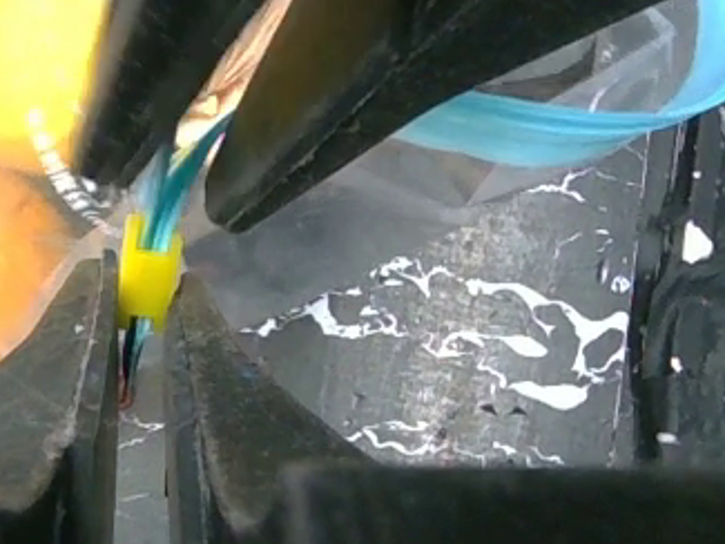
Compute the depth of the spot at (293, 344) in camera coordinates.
35.7 cm
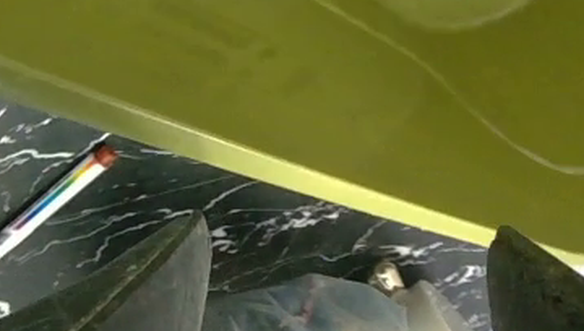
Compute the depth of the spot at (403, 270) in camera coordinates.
56.4 cm
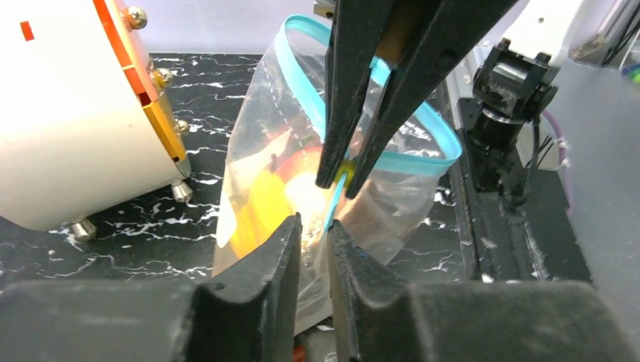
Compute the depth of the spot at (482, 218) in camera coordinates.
42.6 cm
